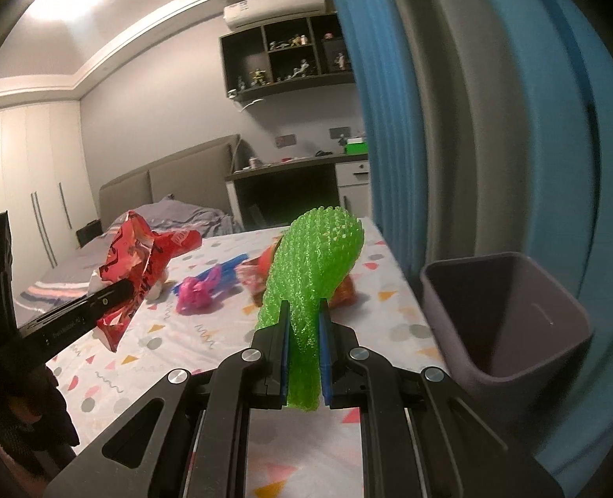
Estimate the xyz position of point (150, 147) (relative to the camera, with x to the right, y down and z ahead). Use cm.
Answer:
(-152.8, -100.7, 188.1)

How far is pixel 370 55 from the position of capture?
763 millimetres

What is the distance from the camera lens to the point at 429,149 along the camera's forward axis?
0.460 m

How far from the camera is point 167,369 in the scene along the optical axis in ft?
0.861

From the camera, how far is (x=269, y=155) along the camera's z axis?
1.927 metres

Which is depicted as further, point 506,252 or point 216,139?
point 216,139

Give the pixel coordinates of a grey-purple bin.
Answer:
[513, 319]

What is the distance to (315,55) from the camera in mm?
1360

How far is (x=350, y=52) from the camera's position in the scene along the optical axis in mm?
1062

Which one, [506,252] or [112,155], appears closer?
[506,252]

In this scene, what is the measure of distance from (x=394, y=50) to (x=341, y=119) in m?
1.406

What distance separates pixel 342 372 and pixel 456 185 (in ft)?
1.651

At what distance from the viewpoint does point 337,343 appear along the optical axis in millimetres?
84

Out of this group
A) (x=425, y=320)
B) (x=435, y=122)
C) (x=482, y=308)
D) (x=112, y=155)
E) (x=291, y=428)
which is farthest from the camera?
(x=112, y=155)

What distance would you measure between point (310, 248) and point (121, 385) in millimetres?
336

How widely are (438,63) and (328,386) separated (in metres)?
0.558

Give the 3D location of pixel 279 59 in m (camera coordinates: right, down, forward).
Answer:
(-0.200, -1.445, 1.435)

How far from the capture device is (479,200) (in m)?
0.374
